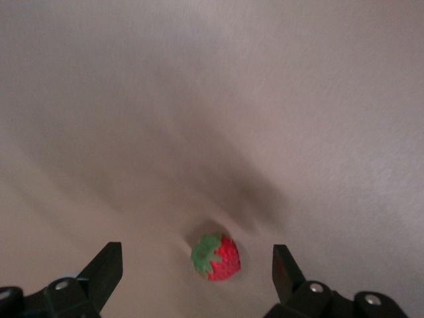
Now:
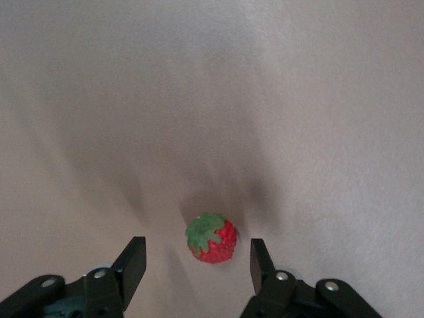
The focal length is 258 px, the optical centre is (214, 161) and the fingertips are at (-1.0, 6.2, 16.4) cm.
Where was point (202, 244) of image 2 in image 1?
[207, 267]
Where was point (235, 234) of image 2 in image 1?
[235, 247]
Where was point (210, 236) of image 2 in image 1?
[211, 258]
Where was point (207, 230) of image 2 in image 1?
[208, 253]
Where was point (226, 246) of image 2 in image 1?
[229, 262]
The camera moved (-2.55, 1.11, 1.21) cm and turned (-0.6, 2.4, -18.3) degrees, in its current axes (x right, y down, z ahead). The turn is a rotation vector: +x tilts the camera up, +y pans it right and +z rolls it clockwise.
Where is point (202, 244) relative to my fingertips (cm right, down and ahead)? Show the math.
Match in image 1: (207, 267)
Lens distortion: small
With the camera's turn undone = (207, 267) rotated by (0.6, -2.4, 18.3) degrees = (164, 255)
Parallax in x = 164 - 202 = -38 px
Pixels from centre = 164 - 214 = -50 px
Depth = (focal length * move right - pixels from centre * move ahead) / parallax = (258 * (-2.55) - (-50) * 1.21) / (-38) = (-657.9 - (-60.5)) / (-38) = -597.4 / (-38) = 15.7 cm
Right of the camera = (x - centre x) * depth / focal length = (202 - 214) * 15.7 / 258 = -0.7 cm
Down from the camera = (y - centre y) * depth / focal length = (244 - 161) * 15.7 / 258 = 5.1 cm
From the fingertips = (right, down, depth) - fingertips = (-0.7, 5.1, 15.7) - (-1.0, 6.2, 16.4) = (0.3, -1.1, -0.7) cm
Would the fingertips close on that exact spot? maybe
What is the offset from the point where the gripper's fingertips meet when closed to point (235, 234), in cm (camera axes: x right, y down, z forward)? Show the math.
Match in image 1: (235, 247)
Lens distortion: small
With the camera's turn undone = (235, 247) rotated by (0.6, -2.4, 18.3) degrees = (197, 245)
Parallax in x = 197 - 235 = -38 px
Pixels from centre = 197 - 214 = -17 px
Depth = (focal length * move right - pixels from centre * move ahead) / parallax = (258 * (-2.55) - (-17) * 1.21) / (-38) = (-657.9 - (-20.57)) / (-38) = -637.33 / (-38) = 16.8 cm
Right of the camera = (x - centre x) * depth / focal length = (235 - 214) * 16.8 / 258 = 1.4 cm
Down from the camera = (y - centre y) * depth / focal length = (234 - 161) * 16.8 / 258 = 4.8 cm
From the fingertips = (right, down, depth) - fingertips = (1.4, 4.8, 16.8) - (-1.0, 6.2, 16.4) = (2.4, -1.4, 0.4) cm
Would the fingertips close on that exact spot? maybe
